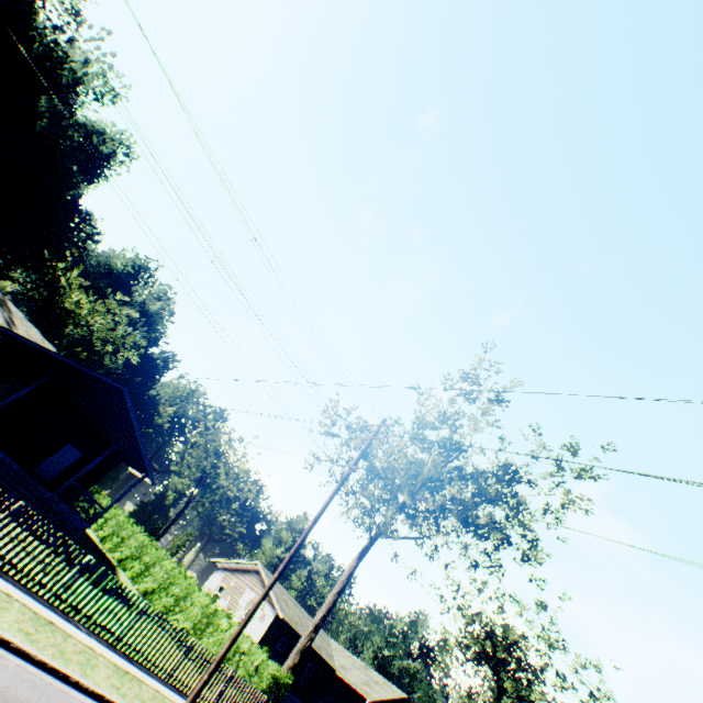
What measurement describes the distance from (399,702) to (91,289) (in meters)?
78.3

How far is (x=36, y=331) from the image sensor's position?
24.9m

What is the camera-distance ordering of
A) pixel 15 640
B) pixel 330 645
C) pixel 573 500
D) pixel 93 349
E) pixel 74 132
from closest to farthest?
1. pixel 15 640
2. pixel 573 500
3. pixel 330 645
4. pixel 74 132
5. pixel 93 349

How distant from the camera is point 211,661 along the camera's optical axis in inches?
503

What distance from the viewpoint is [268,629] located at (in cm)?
2902

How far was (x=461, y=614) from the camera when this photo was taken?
4222 centimetres

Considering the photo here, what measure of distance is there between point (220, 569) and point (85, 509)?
805 inches

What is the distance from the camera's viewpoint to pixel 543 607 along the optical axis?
1470 inches

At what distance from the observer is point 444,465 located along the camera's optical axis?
20641 mm

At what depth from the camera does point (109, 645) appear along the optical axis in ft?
33.4

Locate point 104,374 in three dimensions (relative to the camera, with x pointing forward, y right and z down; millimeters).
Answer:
(57094, -40055, 3658)

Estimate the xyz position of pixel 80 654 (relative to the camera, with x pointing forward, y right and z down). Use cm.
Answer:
(824, -635, 710)

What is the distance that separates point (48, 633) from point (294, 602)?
3432cm

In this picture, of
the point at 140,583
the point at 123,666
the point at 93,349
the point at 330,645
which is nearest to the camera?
the point at 123,666

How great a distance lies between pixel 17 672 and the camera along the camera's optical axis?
6.09m

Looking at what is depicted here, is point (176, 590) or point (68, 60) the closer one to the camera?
point (176, 590)

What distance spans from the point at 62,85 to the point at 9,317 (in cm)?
3477

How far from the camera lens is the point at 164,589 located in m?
21.6

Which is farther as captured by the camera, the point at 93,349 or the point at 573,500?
the point at 93,349

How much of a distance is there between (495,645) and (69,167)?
73525 millimetres

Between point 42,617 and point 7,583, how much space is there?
118 cm

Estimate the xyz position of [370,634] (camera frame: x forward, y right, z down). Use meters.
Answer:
(70.94, 3.88, 57.08)

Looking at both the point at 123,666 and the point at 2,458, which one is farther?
the point at 2,458
